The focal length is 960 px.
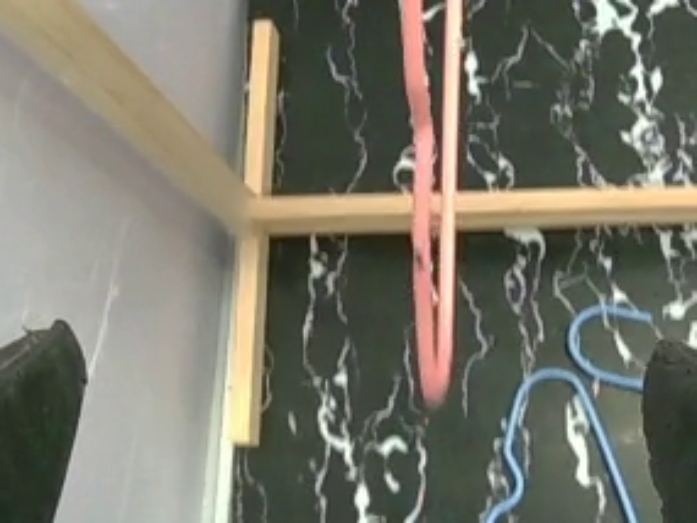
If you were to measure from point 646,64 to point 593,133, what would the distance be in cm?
5.6

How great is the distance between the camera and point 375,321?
58.8 centimetres

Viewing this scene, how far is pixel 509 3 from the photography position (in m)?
0.62

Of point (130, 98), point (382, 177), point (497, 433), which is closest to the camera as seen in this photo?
point (130, 98)

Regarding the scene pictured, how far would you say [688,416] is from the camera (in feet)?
0.41

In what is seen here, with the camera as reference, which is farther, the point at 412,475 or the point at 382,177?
the point at 382,177

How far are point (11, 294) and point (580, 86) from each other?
372 mm

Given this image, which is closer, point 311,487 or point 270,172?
point 311,487

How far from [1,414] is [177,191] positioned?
44.4 centimetres

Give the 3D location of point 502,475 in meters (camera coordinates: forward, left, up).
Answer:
(0.553, -0.089, -0.122)

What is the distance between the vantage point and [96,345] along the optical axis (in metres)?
0.46

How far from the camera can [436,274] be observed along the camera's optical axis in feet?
1.92

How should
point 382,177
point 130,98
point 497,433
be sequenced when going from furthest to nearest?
point 382,177 > point 497,433 > point 130,98

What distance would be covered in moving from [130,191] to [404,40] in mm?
194

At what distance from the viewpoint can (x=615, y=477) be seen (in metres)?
0.54

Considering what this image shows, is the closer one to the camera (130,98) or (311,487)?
(130,98)

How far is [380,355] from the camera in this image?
0.58m

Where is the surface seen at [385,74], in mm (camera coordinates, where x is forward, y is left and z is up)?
(626, -24, 123)

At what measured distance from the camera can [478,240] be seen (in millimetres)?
587

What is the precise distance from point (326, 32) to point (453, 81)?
9.8 centimetres

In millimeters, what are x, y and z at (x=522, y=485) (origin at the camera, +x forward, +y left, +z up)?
(548, -99, -127)

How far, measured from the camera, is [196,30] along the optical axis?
0.58 meters

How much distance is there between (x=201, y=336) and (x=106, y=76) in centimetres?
25.1
